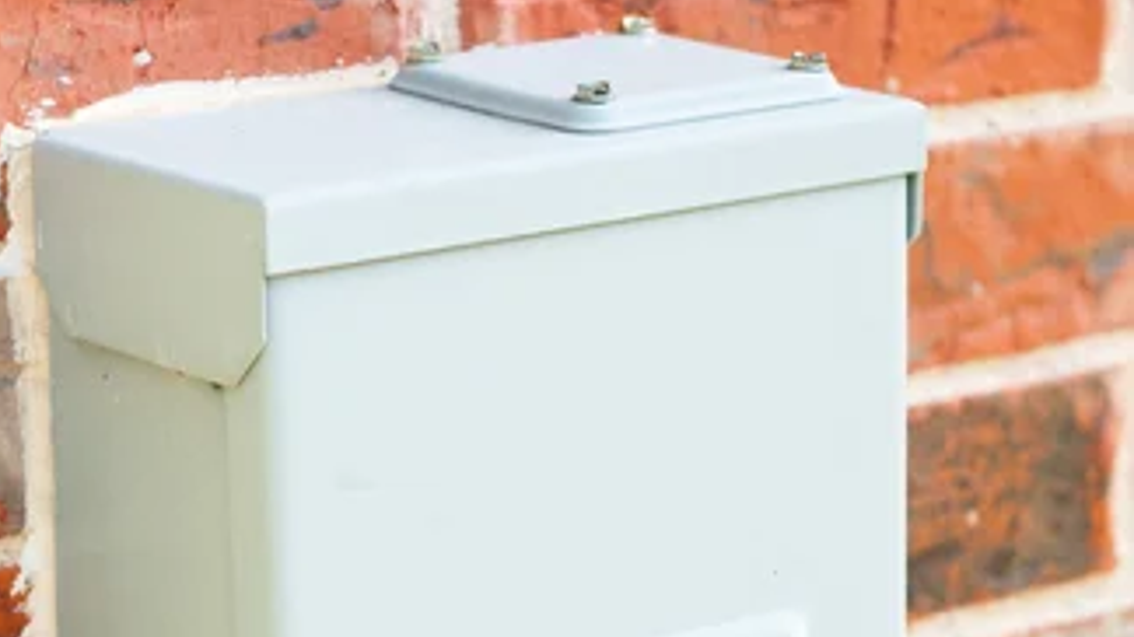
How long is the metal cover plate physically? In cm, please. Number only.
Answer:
11
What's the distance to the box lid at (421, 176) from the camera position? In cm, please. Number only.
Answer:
128
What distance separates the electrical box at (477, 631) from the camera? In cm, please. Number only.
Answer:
131
